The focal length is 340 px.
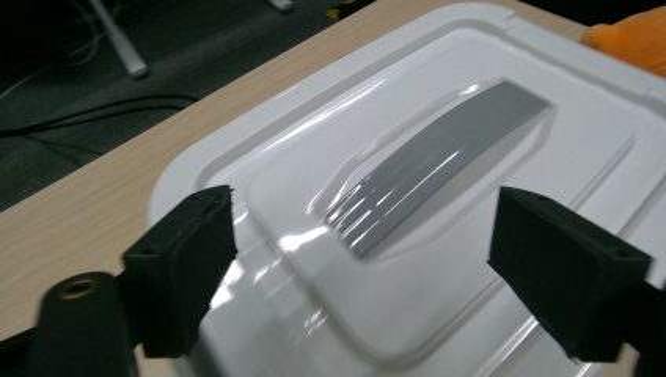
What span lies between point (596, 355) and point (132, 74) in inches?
68.73

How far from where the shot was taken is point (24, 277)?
0.920 ft

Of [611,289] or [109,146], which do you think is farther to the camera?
[109,146]

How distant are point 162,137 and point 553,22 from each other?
1.599 ft

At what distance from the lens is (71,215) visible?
1.024 feet

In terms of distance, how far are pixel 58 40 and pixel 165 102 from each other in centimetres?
68.9

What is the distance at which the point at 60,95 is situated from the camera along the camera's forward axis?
4.758ft

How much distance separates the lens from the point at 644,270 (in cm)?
6.0

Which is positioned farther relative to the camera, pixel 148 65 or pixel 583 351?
pixel 148 65

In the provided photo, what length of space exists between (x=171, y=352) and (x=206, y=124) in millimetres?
326

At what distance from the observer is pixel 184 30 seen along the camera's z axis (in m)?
1.670

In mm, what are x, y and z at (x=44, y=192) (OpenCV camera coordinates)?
(-281, 4, 330)

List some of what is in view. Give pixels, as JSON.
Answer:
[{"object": "handle", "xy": [439, 165]}, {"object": "lid", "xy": [550, 142]}]

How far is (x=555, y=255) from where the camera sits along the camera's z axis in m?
0.072

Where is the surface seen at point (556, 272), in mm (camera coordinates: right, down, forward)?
(48, 18, 72)

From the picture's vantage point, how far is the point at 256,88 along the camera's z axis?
0.392 metres

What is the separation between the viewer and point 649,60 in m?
0.264

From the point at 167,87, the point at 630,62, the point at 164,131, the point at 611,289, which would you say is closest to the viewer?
the point at 611,289
